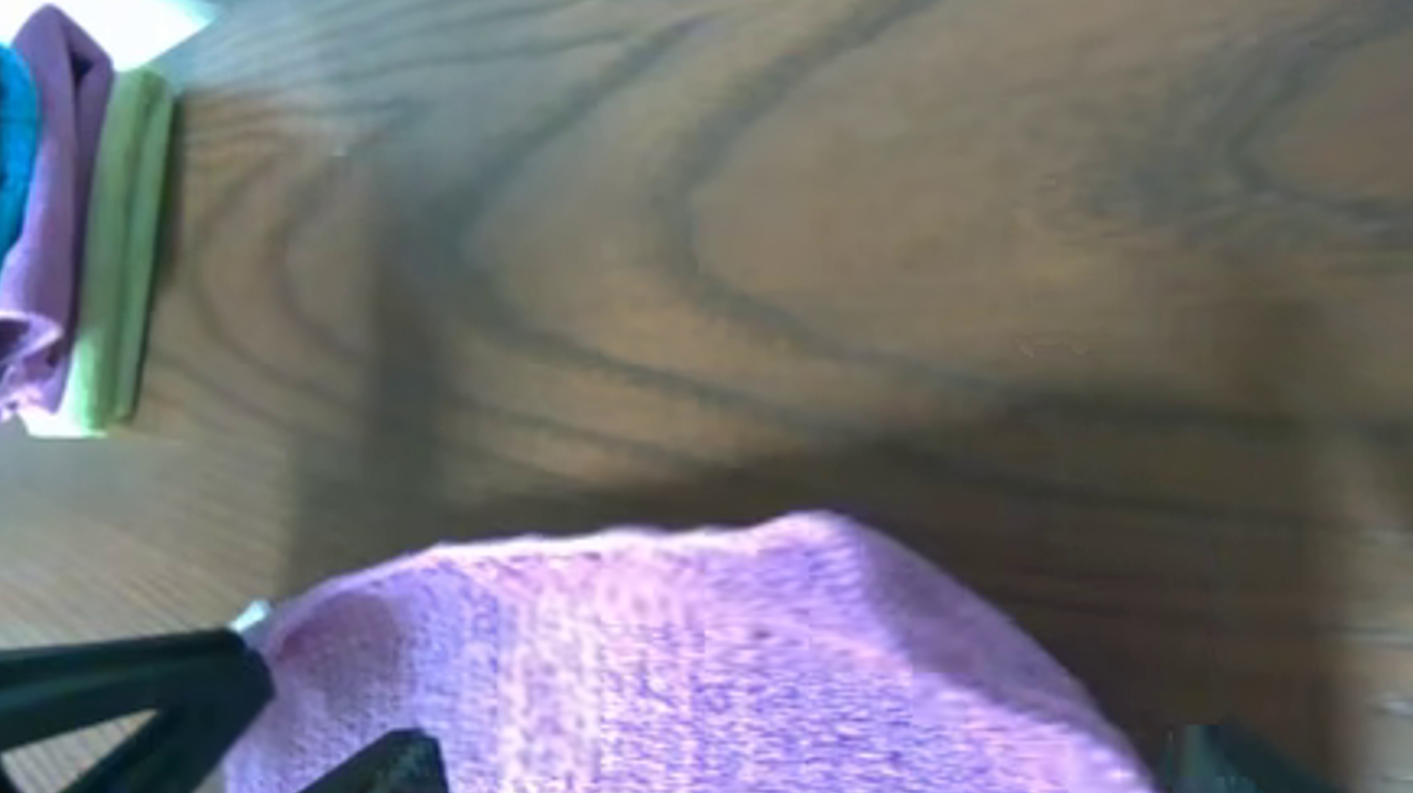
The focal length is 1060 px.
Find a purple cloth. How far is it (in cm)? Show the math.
Pixel: (24, 342)
Edge pixels: (6, 416), (70, 18)
Span in the image = √((70 − 6)² + (416 − 18)²) = 403 px
Real span ≈ 16.3 cm
Distance = focal length × real span / span in the image = 1060 × 16.3 / 403 = 42.9 cm
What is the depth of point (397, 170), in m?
0.29
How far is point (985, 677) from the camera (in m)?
0.15
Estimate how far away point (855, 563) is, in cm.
16.4
